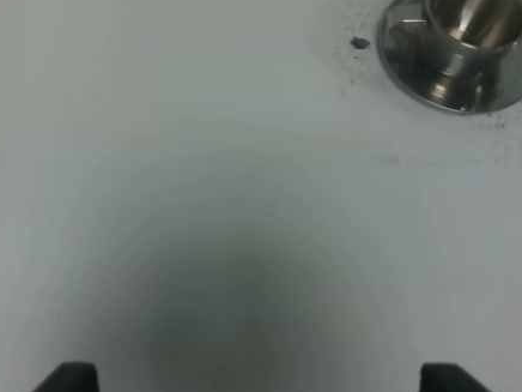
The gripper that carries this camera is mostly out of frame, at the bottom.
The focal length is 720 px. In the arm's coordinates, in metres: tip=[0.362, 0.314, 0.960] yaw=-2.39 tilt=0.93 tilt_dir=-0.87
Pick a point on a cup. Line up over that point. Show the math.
Cup: at (477, 12)
Spot straight below the gripper: below the image
Offset right in the image ≈ 0.142 m
Offset up in the image ≈ 0.265 m
Image right, in the arm's axes = (cos(yaw), sin(yaw)) = (cos(-2.39), sin(-2.39)) = (-0.731, -0.683)
Image up, in the arm's axes = (-sin(yaw), cos(yaw)) = (0.683, -0.731)
Move = offset right × image right + offset up × image up = 0.142 × (-0.731, -0.683) + 0.265 × (0.683, -0.731) = (0.077, -0.291) m
New position = tip + move = (0.362, 0.314) + (0.077, -0.291) = (0.439, 0.023) m
Length of the move = √(0.077² + (-0.291)²) = 0.301 m
Already lined up (within 0.02 m)? 0.301 ≥ 0.02, so no
